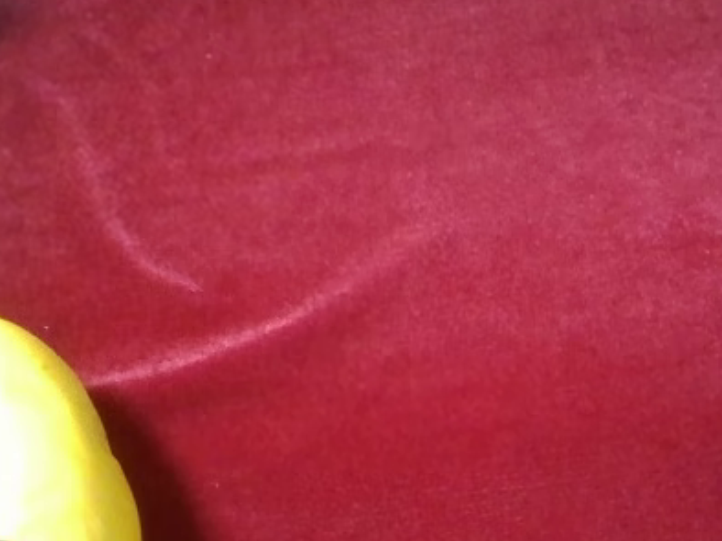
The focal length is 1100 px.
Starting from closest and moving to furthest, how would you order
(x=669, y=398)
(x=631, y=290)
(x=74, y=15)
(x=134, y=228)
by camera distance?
(x=669, y=398) → (x=631, y=290) → (x=134, y=228) → (x=74, y=15)

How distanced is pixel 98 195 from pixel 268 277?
8.8cm

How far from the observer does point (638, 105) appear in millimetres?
478

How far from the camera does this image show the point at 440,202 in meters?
0.457

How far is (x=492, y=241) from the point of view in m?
0.443

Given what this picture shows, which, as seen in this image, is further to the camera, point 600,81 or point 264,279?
point 600,81

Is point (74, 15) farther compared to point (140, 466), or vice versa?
point (74, 15)

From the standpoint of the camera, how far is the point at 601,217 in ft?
1.461

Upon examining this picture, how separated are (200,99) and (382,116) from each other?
0.083 metres

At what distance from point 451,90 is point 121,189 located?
14.9 centimetres

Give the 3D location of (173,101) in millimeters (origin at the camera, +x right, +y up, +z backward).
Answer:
(-84, 75, -505)

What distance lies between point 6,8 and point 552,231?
0.290 metres

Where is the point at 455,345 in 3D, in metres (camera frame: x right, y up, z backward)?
(0.036, -0.028, -0.416)

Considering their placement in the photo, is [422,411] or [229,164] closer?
[422,411]

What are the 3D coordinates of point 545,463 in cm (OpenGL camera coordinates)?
(6.5, -6.8, -38.5)

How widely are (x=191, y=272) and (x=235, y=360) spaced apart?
47 millimetres

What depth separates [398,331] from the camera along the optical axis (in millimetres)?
423

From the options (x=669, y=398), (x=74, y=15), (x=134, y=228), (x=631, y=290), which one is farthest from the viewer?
(x=74, y=15)

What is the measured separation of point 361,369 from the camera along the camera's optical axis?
1.360 feet

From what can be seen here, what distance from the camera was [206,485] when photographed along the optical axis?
0.393 m

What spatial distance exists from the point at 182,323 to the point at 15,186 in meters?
0.107

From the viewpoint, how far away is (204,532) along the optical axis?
38.3cm

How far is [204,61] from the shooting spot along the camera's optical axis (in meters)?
0.518
